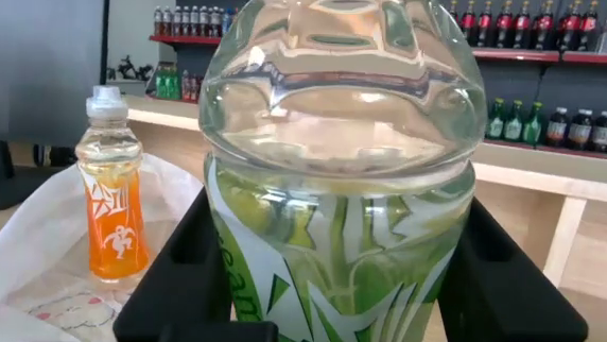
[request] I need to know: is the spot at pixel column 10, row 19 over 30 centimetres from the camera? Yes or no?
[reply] Yes
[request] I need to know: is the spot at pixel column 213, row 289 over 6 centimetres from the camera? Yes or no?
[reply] Yes
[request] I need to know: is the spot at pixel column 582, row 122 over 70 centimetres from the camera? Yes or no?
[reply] Yes
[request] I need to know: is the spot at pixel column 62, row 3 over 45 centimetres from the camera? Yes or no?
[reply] Yes
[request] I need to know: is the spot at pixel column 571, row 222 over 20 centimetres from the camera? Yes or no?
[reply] Yes
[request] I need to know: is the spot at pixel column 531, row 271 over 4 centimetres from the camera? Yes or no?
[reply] Yes
